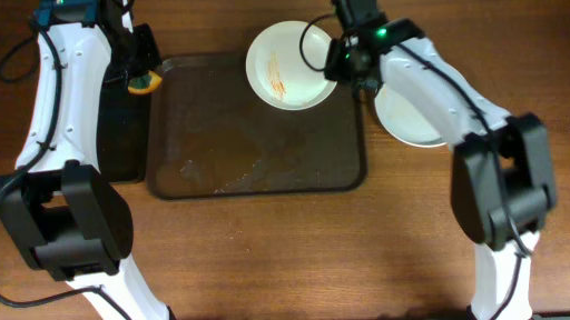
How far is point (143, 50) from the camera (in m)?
0.752
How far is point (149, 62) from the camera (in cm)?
75.0
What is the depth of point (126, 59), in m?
0.709
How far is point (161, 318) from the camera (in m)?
0.666
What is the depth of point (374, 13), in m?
0.710
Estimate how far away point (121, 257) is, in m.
0.504
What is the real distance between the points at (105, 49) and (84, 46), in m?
0.034
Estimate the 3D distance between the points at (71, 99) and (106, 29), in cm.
11.8
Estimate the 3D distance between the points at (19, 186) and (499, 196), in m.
0.451
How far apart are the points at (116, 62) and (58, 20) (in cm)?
14.8
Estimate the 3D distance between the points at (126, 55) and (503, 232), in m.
0.525
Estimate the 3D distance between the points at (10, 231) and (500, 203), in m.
0.470
